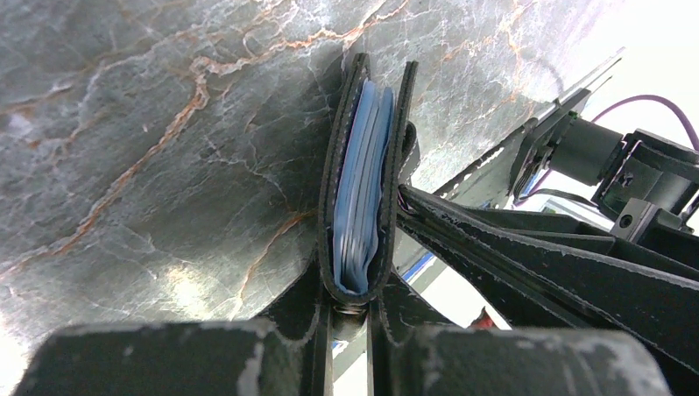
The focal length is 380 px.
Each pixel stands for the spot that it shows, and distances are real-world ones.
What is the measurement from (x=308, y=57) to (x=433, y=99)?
0.280 ft

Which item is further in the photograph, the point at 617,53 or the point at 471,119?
the point at 617,53

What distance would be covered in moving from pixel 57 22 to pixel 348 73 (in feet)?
0.252

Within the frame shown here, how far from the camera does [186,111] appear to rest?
0.087m

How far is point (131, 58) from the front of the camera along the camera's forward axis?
0.073 m

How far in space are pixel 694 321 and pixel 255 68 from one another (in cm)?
12.1

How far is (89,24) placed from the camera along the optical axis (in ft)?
0.215

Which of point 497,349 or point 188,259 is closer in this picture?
point 497,349

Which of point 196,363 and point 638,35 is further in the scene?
point 638,35

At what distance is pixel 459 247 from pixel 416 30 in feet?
0.262

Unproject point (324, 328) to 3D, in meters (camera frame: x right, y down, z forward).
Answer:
(-0.005, 0.024, 0.070)

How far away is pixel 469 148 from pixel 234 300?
0.581 feet

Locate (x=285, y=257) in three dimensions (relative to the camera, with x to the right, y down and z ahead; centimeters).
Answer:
(-2.5, 2.3, 14.8)

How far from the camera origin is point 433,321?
74 mm

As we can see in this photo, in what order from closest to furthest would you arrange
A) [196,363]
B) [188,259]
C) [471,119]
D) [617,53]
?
[196,363] < [188,259] < [471,119] < [617,53]

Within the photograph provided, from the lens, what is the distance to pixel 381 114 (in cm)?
10.6

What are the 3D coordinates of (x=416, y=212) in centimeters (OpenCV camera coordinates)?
(2.5, 0.5, 14.0)

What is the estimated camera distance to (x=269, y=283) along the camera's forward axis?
14.7 centimetres

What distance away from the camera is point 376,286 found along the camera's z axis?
0.088 meters

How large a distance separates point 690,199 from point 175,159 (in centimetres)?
41.2

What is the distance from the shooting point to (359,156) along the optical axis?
0.099m

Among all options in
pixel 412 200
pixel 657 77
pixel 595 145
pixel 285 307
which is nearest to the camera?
pixel 285 307

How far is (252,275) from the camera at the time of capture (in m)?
0.137
